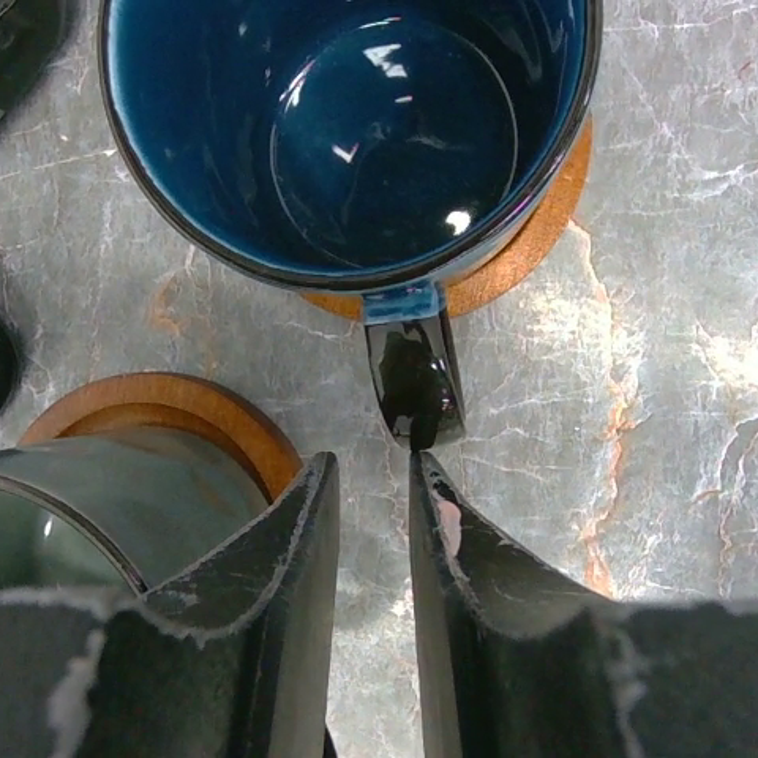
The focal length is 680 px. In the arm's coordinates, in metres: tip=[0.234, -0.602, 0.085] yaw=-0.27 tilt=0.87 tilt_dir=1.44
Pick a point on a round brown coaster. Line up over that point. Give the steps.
Round brown coaster: pixel (171, 401)
Going straight down, the gripper lands at: (407, 435)
Gap right in the picture ≈ -0.073 m
Gap up in the picture ≈ 0.011 m
Picture right, in the arm's axes = (cos(yaw), sin(yaw)) = (cos(-0.27), sin(-0.27)) = (0.964, -0.267)
Picture up, in the arm's axes = (-sin(yaw), cos(yaw)) = (0.267, 0.964)
Move = gap right · picture right + gap up · picture up = -0.073 · (0.964, -0.267) + 0.011 · (0.267, 0.964) = (-0.067, 0.030) m
Target = tip + move = (0.234, -0.602) + (-0.067, 0.030) = (0.167, -0.572) m
Length of the move = √((-0.067)² + 0.030²) = 0.073 m
Lined up already (within 0.02 m)? 0.073 ≥ 0.02, so no
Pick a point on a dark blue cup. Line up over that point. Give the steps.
Dark blue cup: pixel (348, 130)
Going straight down, the gripper lands at: (407, 435)
Gap right in the picture ≈ -0.015 m
Gap up in the picture ≈ 0.090 m
Picture right, in the arm's axes = (cos(yaw), sin(yaw)) = (cos(-0.27), sin(-0.27)) = (0.964, -0.267)
Picture up, in the arm's axes = (-sin(yaw), cos(yaw)) = (0.267, 0.964)
Move = gap right · picture right + gap up · picture up = -0.015 · (0.964, -0.267) + 0.090 · (0.267, 0.964) = (0.010, 0.091) m
Target = tip + move = (0.234, -0.602) + (0.010, 0.091) = (0.244, -0.511) m
Length of the move = √(0.010² + 0.091²) = 0.092 m
Lined up already (within 0.02 m)? 0.092 ≥ 0.02, so no
